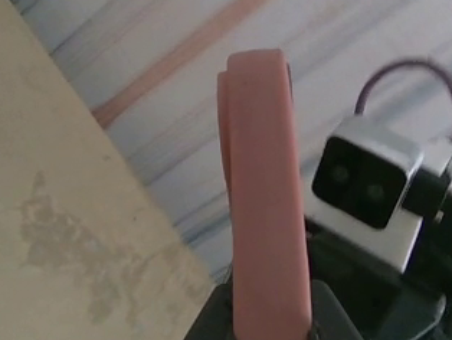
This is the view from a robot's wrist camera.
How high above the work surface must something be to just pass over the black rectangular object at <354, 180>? ~0.368 m
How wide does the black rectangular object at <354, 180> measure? ~0.041 m
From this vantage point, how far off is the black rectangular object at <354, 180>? ~0.261 m
